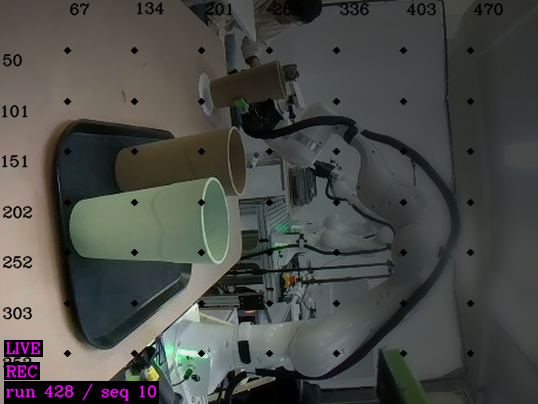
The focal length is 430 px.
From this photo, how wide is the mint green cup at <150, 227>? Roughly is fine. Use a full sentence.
For the mint green cup at <150, 227>, the width is 7 cm.
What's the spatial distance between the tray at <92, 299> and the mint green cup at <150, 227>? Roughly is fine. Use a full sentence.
Measured in 3D, the distance from the tray at <92, 299> to the mint green cup at <150, 227> is 14 cm.
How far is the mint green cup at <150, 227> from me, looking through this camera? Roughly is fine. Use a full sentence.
In camera coordinates, the mint green cup at <150, 227> has a depth of 39 cm.
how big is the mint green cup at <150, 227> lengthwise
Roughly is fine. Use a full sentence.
Taking its longest dimension, the mint green cup at <150, 227> measures about 18 cm.
